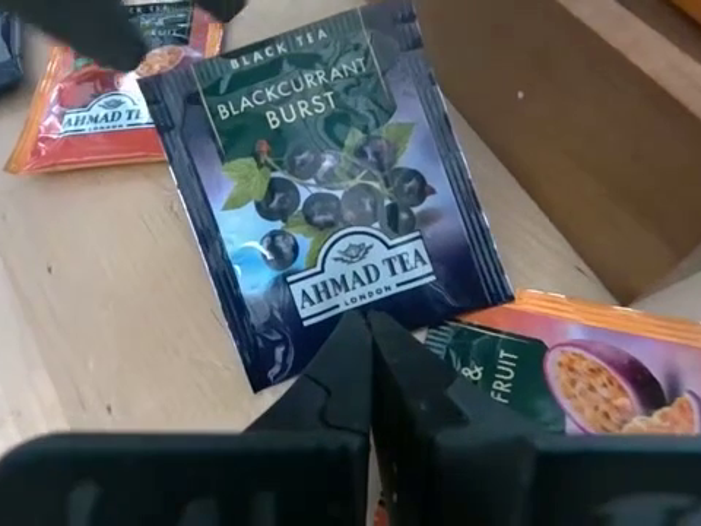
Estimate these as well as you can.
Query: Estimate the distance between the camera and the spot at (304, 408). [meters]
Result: The depth is 0.064 meters.
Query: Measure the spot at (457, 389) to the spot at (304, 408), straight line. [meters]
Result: Estimated: 0.023 meters.
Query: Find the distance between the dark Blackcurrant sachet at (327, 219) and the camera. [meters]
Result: Maybe 0.108 meters.
